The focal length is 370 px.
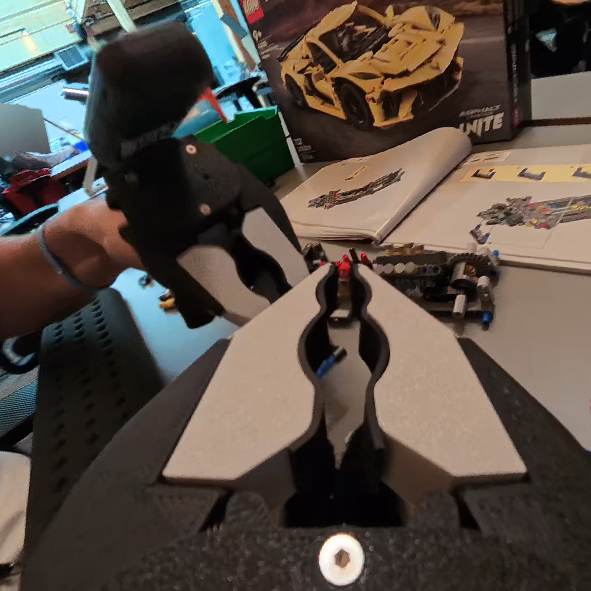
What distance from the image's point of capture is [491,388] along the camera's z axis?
74 millimetres

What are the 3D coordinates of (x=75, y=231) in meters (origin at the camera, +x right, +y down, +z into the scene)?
(-0.163, -0.048, 0.312)

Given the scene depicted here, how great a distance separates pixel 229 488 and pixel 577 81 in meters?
0.651

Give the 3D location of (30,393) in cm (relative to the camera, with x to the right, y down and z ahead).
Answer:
(-29.9, 11.6, 47.5)

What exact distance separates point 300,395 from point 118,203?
0.619ft

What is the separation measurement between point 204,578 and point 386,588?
0.024 m

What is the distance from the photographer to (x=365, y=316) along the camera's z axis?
10.2 cm

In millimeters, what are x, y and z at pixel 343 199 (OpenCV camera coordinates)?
(67, -124, 477)

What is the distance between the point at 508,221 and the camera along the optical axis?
0.958 feet

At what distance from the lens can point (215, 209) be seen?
234 millimetres

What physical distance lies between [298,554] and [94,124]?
220 millimetres

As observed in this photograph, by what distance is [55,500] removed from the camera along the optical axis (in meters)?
0.250

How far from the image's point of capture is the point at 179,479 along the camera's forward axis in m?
0.066

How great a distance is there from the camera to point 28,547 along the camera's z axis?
231mm

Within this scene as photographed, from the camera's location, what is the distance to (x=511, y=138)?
1.343 feet

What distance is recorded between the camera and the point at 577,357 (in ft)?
0.588
